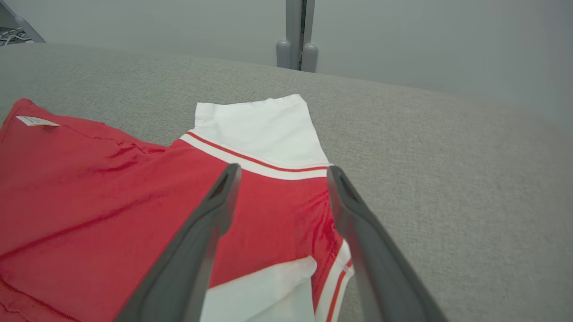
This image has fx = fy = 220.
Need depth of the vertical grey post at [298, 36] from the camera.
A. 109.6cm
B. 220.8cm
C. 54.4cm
C
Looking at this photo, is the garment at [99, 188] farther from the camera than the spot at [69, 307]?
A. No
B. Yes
B
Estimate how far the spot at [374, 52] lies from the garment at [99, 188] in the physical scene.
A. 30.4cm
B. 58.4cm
B
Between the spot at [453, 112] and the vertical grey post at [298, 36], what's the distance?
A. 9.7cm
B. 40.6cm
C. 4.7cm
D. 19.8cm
B
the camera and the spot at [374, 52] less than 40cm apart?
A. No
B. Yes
A
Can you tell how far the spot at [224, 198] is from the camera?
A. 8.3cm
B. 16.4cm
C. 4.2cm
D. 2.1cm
A
